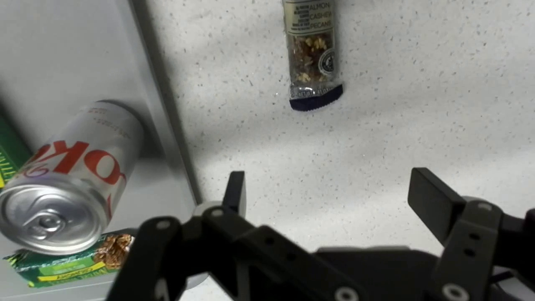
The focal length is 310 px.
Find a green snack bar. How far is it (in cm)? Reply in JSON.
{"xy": [47, 270], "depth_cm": 30.4}
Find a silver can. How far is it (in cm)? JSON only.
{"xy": [60, 195], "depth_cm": 16.2}
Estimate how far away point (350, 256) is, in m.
0.091
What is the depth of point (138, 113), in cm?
24.8
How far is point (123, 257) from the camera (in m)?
0.317
